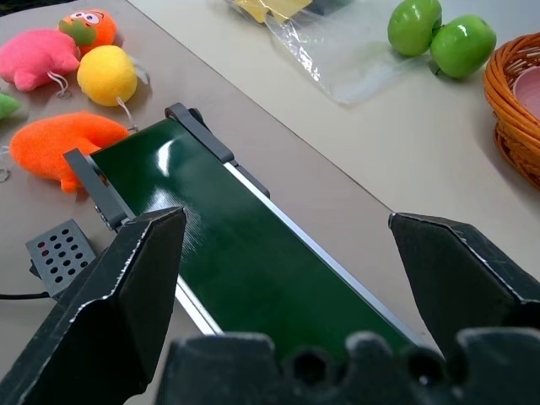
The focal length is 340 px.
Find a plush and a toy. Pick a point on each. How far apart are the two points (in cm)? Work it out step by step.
Plush: at (38, 147), depth ≈ 31.4 cm
Toy: at (93, 27), depth ≈ 45.8 cm
Offset in the image plane ≈ 18.9 cm
Depth offset = 45.8 - 31.4 = 14.4 cm
Straight-line distance = sqrt(offset in the image plane^2 + depth offset^2) = sqrt(18.9^2 + 14.4^2) = 23.8 cm
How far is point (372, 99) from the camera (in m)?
0.43
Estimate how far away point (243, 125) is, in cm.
40.2
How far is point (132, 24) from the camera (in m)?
0.55
